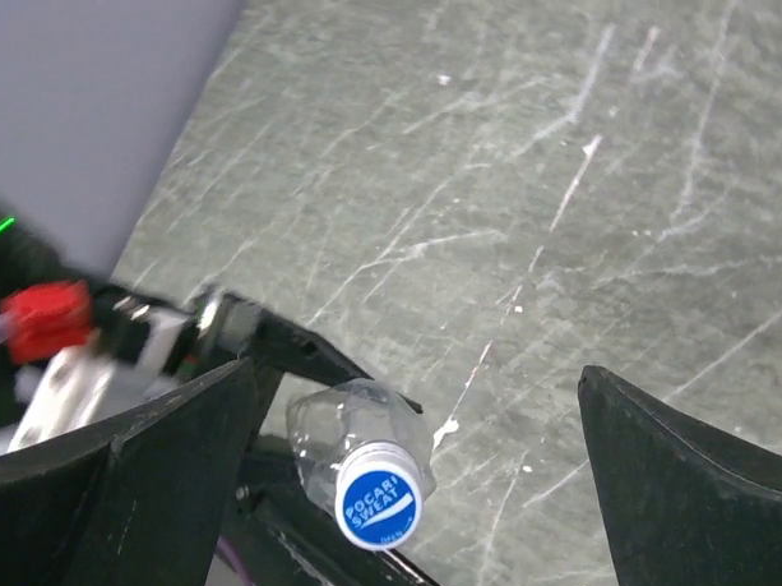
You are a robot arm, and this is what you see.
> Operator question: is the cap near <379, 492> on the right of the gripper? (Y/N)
N
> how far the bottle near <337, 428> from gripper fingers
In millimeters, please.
113
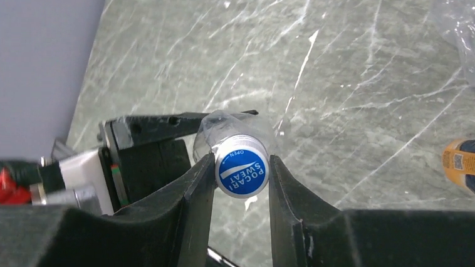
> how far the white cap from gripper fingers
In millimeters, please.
21
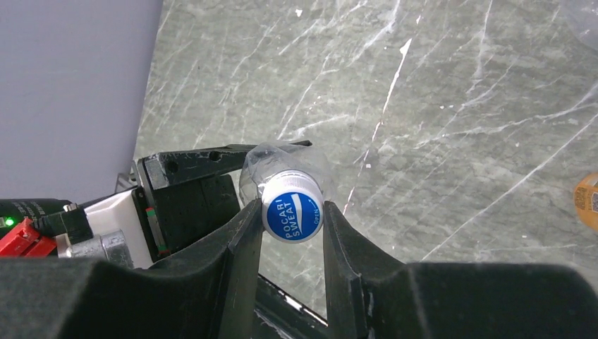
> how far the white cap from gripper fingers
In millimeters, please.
15
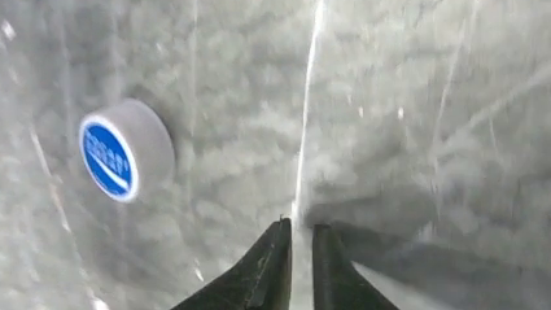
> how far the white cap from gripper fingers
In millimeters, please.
60
